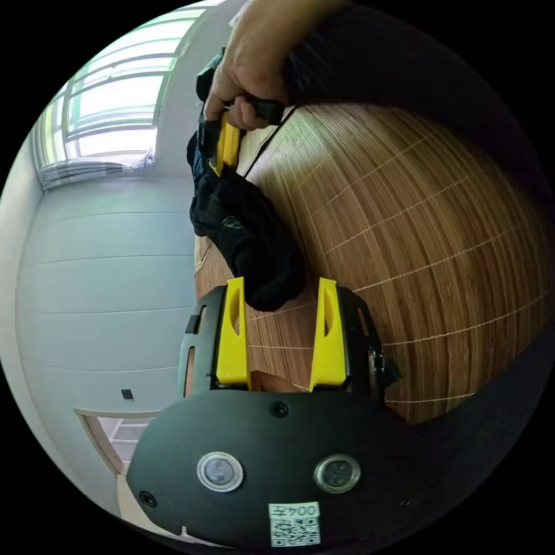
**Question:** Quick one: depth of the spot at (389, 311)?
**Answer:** I'd estimate 25.2 cm.

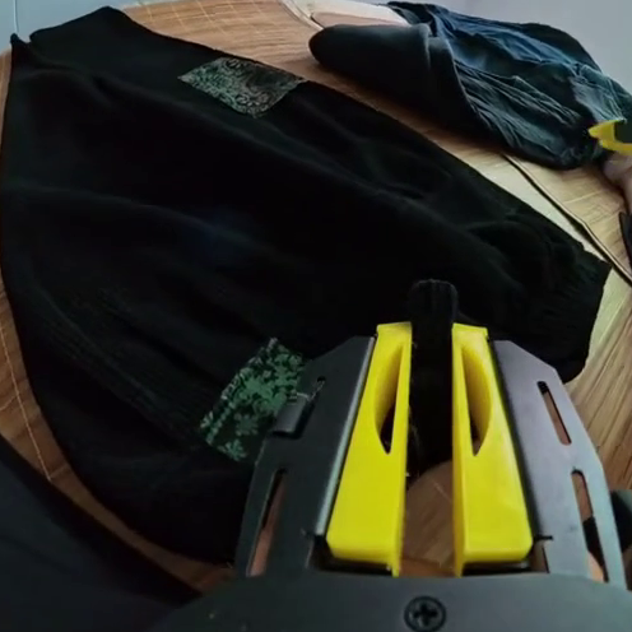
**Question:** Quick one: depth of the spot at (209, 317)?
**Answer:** I'd estimate 41.8 cm.

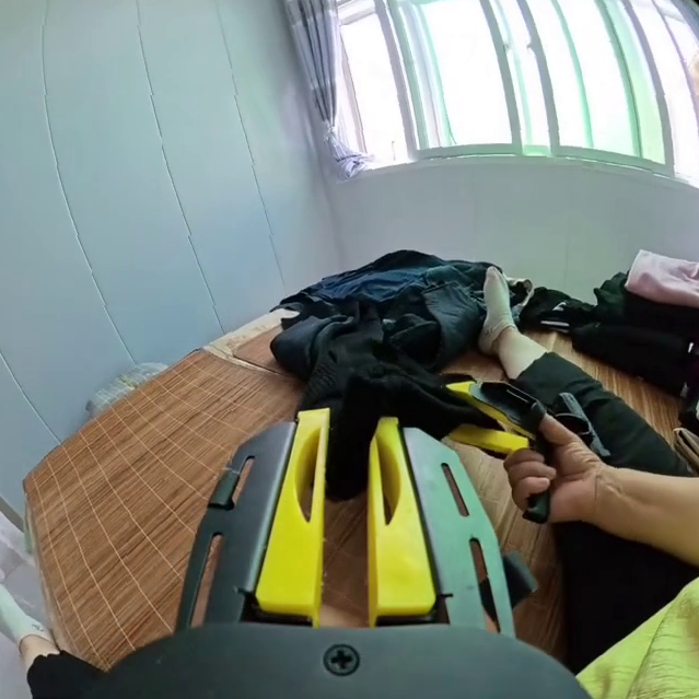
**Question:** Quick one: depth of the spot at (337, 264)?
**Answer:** I'd estimate 385.0 cm.

